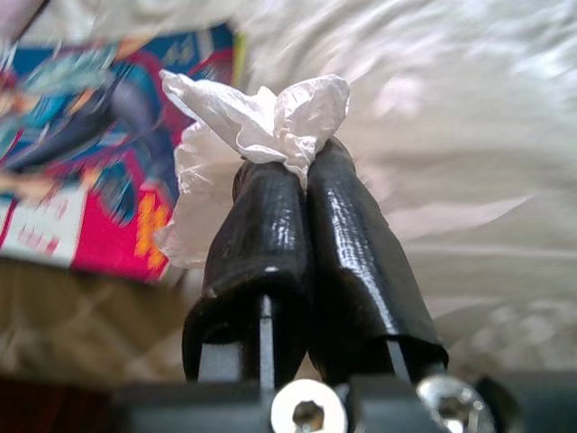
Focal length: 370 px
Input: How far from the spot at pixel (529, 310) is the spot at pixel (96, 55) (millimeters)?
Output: 275 mm
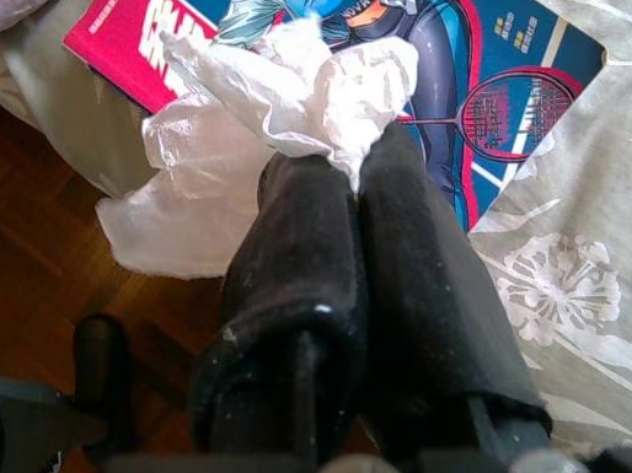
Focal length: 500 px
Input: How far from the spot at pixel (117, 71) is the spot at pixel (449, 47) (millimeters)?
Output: 154 mm
